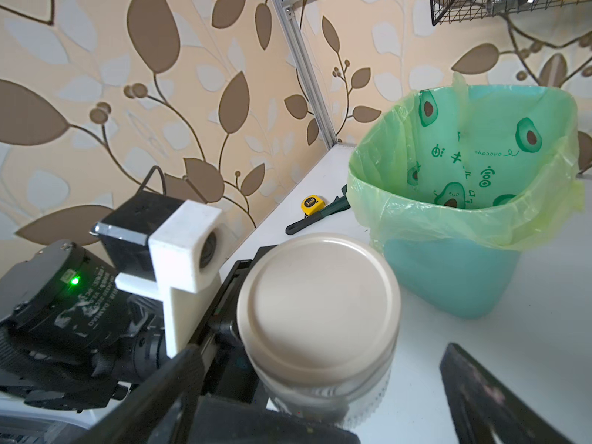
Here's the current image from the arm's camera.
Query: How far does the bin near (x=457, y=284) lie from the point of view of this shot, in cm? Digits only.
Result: 30.7
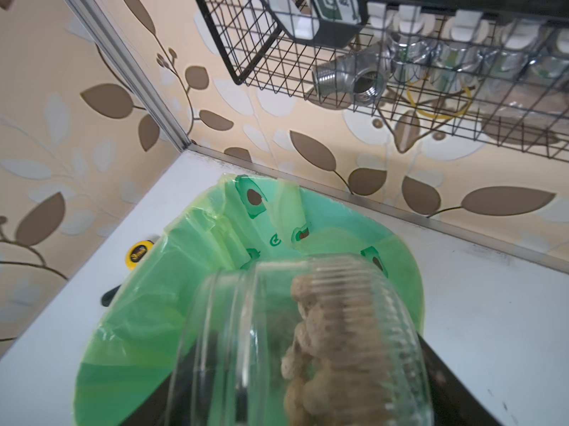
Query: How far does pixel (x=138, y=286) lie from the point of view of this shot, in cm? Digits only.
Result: 20.3
